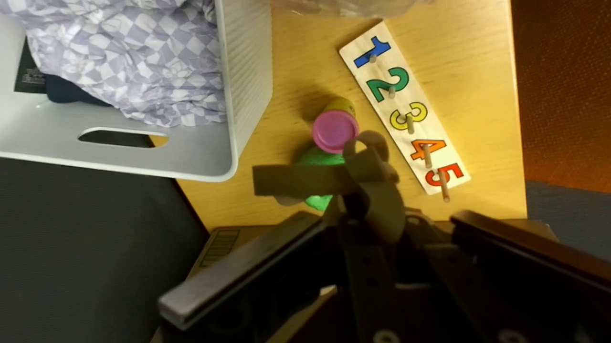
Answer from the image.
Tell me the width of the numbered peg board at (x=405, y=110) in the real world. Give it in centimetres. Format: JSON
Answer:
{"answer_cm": 5.6}
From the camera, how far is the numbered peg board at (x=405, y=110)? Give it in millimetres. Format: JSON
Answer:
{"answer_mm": 400}
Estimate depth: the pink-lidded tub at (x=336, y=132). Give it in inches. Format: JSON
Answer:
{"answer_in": 15.0}
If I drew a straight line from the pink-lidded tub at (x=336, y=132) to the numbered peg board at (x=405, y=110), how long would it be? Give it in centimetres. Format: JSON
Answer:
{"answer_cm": 8.7}
